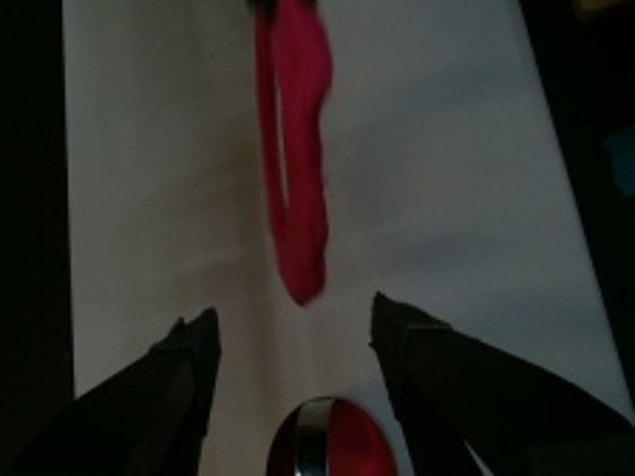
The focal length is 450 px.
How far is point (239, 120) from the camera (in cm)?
24.2
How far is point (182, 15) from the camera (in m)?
0.265
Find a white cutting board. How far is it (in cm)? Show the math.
Location: (449, 196)
Endpoints: (75, 281), (588, 265)
Size in the image = √((588 - 75)² + (281 - 265)²) = 513 px
Actual size ≈ 25.4 cm
Distance = focal length × actual size / size in the image = 450 × 25.4 / 513 = 22.3 cm
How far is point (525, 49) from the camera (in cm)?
20.7
